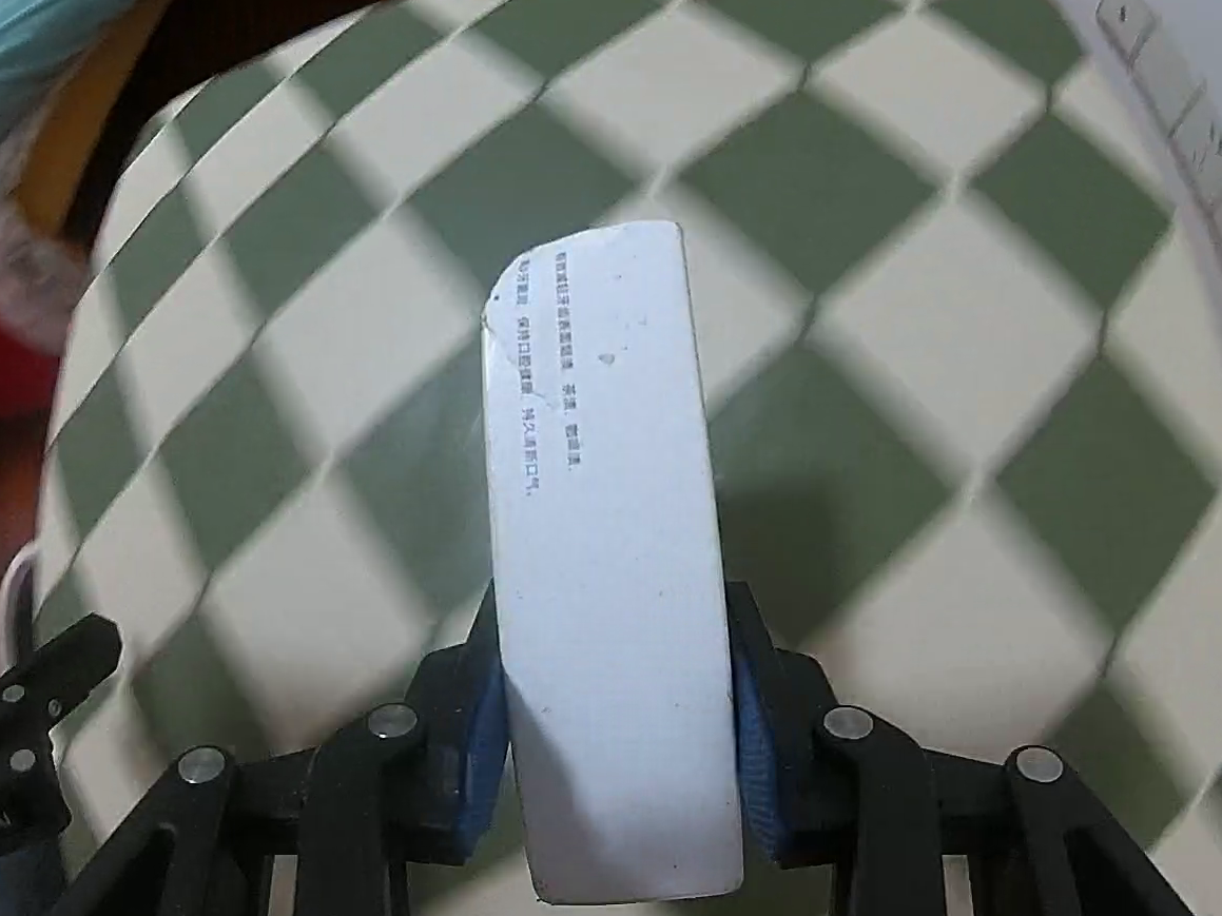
How wide is the long white box at pixel (608, 519), so I know how far to open the claw? Answer in inches. 1.4
Which is the closer of the two, the green-and-cream checkered table at pixel (993, 308) or the long white box at pixel (608, 519)? long white box
